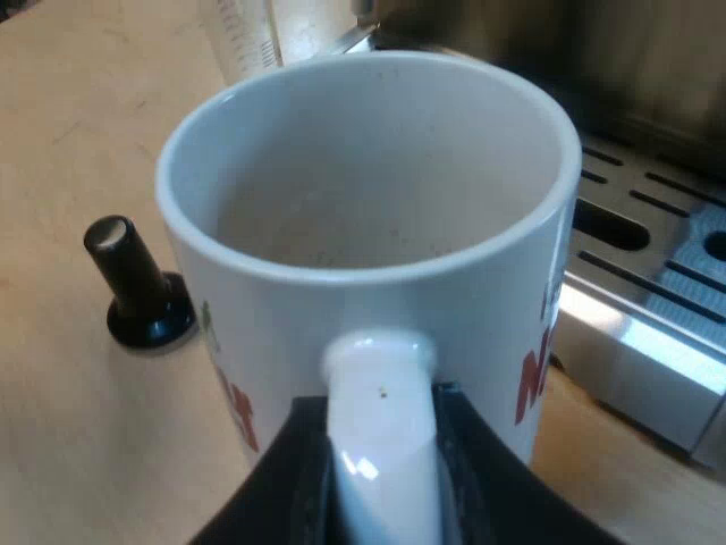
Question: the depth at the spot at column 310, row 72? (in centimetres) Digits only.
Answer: 16

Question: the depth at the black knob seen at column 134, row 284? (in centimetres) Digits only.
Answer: 35

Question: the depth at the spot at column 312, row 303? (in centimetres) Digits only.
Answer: 11

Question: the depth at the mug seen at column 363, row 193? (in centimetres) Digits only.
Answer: 18

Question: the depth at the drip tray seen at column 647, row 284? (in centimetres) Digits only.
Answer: 31

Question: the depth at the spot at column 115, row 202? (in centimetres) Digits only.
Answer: 46

